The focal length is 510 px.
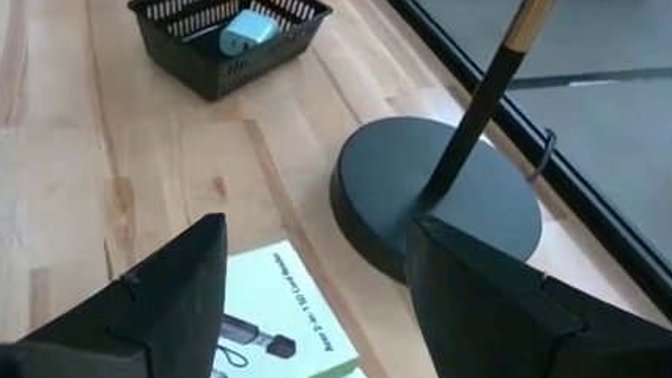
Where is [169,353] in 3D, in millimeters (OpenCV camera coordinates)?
(-21, 21, 64)

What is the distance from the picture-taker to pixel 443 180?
0.372 m

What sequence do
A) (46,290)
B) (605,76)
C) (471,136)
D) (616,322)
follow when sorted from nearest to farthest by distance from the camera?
1. (616,322)
2. (46,290)
3. (471,136)
4. (605,76)

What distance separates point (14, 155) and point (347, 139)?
255 millimetres

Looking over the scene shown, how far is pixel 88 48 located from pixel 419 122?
29.8cm

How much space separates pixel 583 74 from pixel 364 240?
2.511 m

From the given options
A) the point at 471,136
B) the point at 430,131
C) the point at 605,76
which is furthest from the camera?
the point at 605,76

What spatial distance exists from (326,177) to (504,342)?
325 mm

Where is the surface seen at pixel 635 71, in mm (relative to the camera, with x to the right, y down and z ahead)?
(1460, -581, 2644)

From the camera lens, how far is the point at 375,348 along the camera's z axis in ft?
1.034

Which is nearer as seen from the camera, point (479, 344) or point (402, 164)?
point (479, 344)

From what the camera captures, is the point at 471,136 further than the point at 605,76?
No

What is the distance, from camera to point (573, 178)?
0.443 m

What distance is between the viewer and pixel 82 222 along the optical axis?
31.6cm

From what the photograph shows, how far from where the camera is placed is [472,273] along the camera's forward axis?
8.3 cm

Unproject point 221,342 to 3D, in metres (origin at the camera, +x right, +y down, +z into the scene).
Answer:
(-0.058, 0.077, 0.258)

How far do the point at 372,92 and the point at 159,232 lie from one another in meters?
0.251

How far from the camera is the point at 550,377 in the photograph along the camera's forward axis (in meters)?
0.067

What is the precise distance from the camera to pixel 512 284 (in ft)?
0.257

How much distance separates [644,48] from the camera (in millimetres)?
2876

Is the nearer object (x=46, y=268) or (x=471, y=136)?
(x=46, y=268)

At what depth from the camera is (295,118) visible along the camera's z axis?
17.17 inches

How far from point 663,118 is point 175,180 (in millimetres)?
2574
